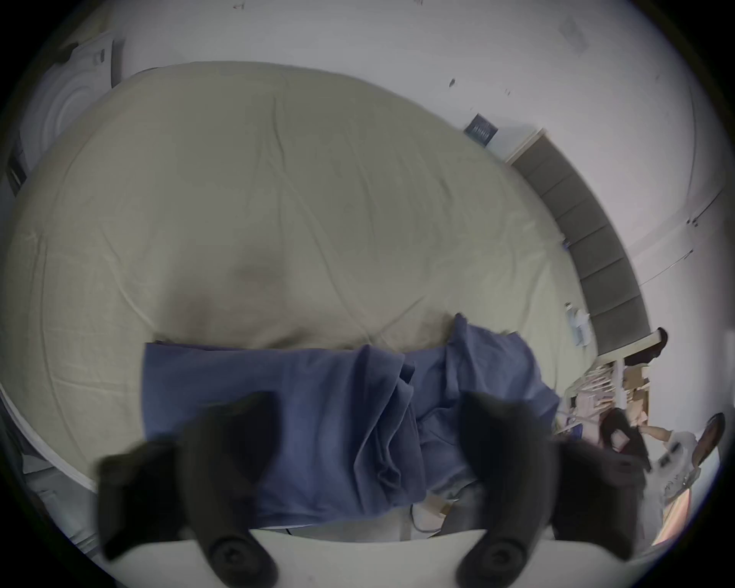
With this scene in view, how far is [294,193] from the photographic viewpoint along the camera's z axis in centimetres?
25.5

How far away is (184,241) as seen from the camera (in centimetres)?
16.4

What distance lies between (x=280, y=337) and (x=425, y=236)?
28.0 centimetres

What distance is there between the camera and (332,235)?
257mm

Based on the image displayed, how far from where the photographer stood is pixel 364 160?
1.223 ft

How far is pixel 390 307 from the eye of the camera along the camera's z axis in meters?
0.254

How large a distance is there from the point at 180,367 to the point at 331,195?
0.273 meters

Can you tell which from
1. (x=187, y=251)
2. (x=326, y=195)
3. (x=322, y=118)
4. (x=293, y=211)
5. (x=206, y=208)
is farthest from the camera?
(x=322, y=118)

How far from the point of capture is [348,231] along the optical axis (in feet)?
0.892

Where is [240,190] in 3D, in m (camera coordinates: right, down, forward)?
(-0.155, -0.128, 0.217)

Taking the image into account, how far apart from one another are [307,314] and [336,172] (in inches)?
9.64

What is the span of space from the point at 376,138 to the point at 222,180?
41.0 cm

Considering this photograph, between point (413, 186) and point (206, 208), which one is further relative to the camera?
point (413, 186)

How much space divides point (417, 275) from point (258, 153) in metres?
0.300

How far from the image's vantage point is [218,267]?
6.88 inches

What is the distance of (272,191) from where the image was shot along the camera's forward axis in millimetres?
239

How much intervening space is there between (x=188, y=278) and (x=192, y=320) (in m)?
0.041

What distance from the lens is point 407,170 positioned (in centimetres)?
43.8

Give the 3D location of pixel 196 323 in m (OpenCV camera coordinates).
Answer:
(-0.146, 0.024, 0.148)

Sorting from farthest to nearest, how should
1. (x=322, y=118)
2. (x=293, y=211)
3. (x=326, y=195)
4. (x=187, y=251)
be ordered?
1. (x=322, y=118)
2. (x=326, y=195)
3. (x=293, y=211)
4. (x=187, y=251)

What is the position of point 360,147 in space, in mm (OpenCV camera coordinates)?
(-15, -312, 393)

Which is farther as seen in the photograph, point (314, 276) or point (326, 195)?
point (326, 195)

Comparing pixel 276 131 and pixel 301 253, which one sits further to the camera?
pixel 276 131
